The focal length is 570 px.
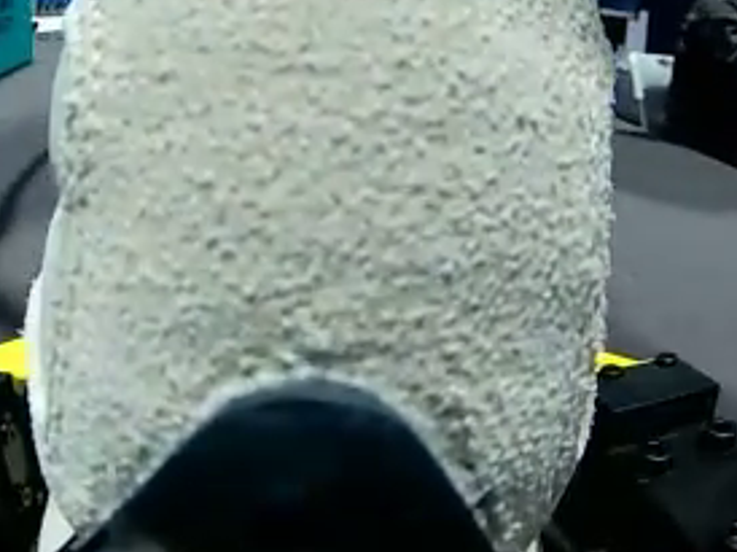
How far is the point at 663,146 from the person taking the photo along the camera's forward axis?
1.347ft

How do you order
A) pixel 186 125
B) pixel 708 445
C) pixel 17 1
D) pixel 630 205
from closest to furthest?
pixel 186 125, pixel 708 445, pixel 630 205, pixel 17 1

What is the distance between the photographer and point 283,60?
4.3cm

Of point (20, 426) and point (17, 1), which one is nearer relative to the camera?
point (20, 426)

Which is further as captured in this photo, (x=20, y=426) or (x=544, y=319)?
(x=20, y=426)

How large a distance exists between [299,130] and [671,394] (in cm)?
6.5

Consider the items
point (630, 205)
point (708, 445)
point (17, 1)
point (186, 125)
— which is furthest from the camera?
point (17, 1)

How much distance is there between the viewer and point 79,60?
0.044m

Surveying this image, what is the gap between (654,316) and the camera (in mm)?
187

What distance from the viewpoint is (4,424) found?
6.8 cm

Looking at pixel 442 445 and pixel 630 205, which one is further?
pixel 630 205

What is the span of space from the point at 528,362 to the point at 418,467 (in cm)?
1.4

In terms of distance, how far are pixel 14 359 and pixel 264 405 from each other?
63mm

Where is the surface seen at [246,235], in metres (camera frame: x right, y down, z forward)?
(-0.010, -0.003, 0.045)

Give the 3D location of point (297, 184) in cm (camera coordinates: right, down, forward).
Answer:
(-0.6, -0.7, 4.5)

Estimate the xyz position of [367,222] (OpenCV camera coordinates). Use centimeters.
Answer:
(0.0, -0.4, 4.6)

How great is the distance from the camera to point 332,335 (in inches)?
1.86

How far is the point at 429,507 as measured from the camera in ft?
0.156

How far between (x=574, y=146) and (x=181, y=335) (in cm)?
3.9

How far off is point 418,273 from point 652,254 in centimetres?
22.1

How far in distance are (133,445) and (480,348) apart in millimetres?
32

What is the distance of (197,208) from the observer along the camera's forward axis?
4.5 cm

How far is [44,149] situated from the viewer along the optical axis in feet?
0.989
